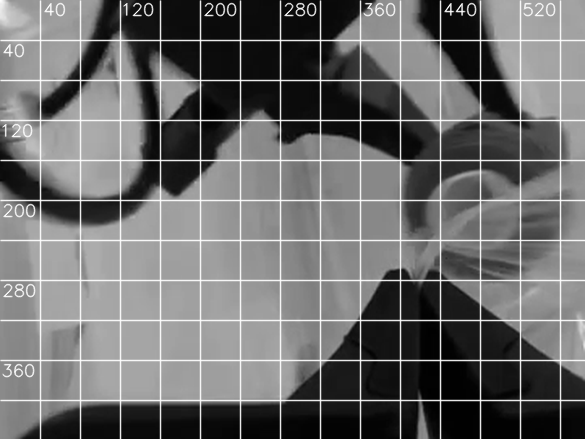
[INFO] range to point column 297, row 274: 13 inches.
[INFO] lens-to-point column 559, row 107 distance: 11 inches.
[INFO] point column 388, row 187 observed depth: 12 inches.
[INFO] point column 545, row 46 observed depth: 11 inches.
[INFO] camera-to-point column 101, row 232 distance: 15 inches.
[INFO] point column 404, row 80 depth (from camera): 13 inches.
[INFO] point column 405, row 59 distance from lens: 13 inches.
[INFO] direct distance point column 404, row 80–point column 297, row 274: 5 inches.
